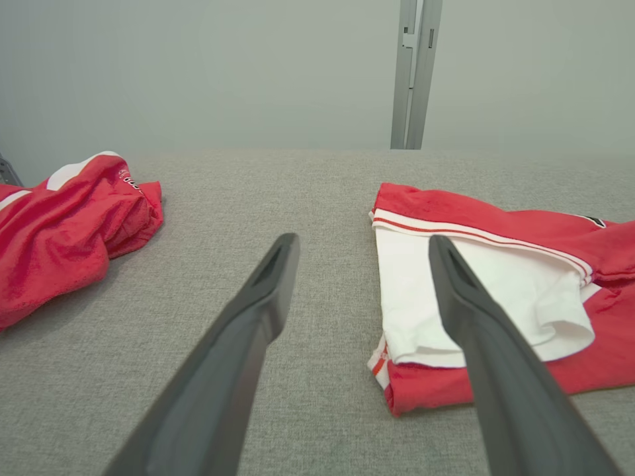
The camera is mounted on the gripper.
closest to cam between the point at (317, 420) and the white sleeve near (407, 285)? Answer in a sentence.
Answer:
Comparing the point at (317, 420) with the white sleeve near (407, 285), the nearer to the camera is the point at (317, 420).
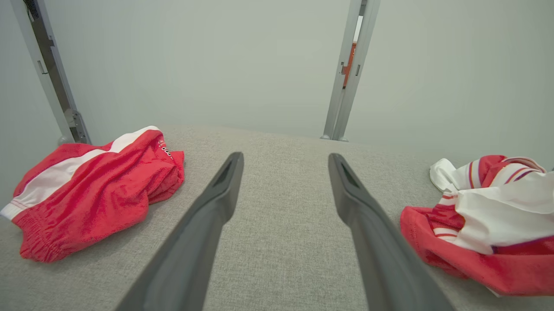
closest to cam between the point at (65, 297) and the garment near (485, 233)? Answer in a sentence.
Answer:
Comparing the point at (65, 297) with the garment near (485, 233), the nearer to the camera is the point at (65, 297).
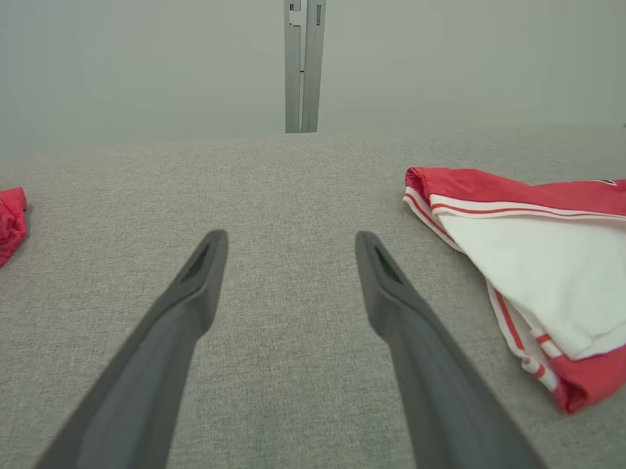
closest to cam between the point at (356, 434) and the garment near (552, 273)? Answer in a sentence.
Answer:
Comparing the point at (356, 434) with the garment near (552, 273), the nearer to the camera is the point at (356, 434).
